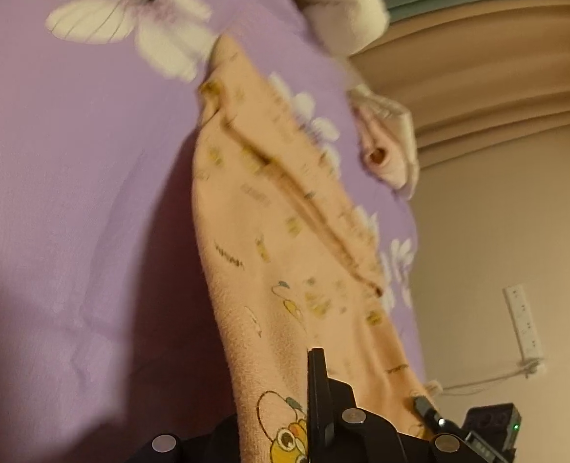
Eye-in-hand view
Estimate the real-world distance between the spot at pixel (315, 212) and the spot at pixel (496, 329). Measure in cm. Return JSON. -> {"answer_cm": 113}
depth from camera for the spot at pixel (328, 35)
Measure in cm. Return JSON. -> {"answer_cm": 51}
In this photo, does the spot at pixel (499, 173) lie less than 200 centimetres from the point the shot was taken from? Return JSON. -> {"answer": true}
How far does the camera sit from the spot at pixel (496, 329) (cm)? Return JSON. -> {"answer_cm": 97}
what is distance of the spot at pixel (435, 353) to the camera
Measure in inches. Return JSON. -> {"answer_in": 42}
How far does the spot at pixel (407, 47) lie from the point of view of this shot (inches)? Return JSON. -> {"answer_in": 45}
